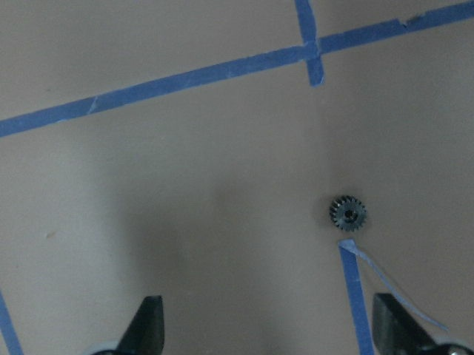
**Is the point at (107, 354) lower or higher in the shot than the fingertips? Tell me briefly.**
In the shot, the point at (107, 354) appears lower than the fingertips.

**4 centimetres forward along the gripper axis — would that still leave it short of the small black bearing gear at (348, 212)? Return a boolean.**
true

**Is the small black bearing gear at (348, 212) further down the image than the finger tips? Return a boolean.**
False.

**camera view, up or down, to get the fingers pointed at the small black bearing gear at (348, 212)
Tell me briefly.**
Direction: up.

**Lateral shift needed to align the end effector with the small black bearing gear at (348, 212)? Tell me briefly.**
It's 5.8 centimetres right.

